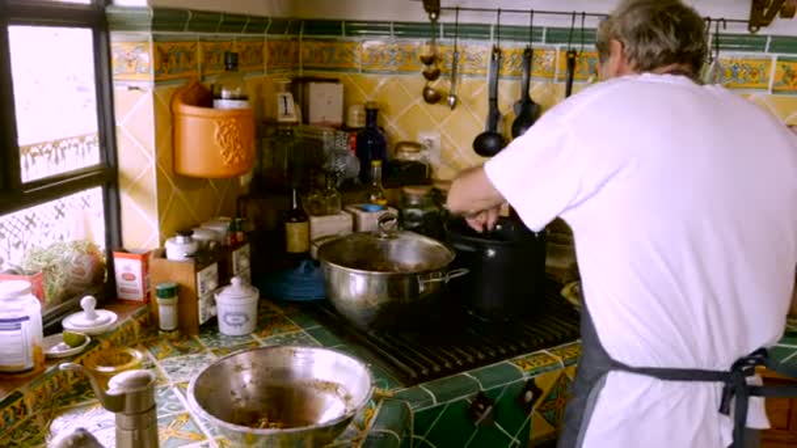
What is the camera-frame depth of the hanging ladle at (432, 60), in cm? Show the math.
Edge pixels: (430, 16), (435, 104)
Actual size parallel to the image plane ≈ 27.2 cm
Apparent size = √((435 − 430)² + (104 − 16)²) = 88 px
Focal length ≈ 750 px
Depth = focal length × actual size ÷ apparent size = 750 × 27.2 ÷ 88 = 231.8 cm
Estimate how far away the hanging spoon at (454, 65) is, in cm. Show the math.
Edge pixels: (455, 7), (451, 109)
Actual size parallel to the image plane ≈ 31.5 cm
Apparent size = √((455 − 451)² + (109 − 7)²) = 102 px
Depth = focal length × actual size ÷ apparent size = 750 × 31.5 ÷ 102 = 231.6 cm
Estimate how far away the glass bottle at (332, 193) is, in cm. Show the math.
Edge pixels: (329, 171), (334, 213)
Actual size parallel to the image plane ≈ 12.1 cm
Apparent size = √((334 − 329)² + (213 − 171)²) = 42 px
Depth = focal length × actual size ÷ apparent size = 750 × 12.1 ÷ 42 = 216.1 cm
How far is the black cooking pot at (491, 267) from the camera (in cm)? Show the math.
Edge pixels: (502, 217), (502, 320)
Actual size parallel to the image plane ≈ 24.9 cm
Apparent size = 320 − 217 = 103 px
Depth = focal length × actual size ÷ apparent size = 750 × 24.9 ÷ 103 = 181.3 cm
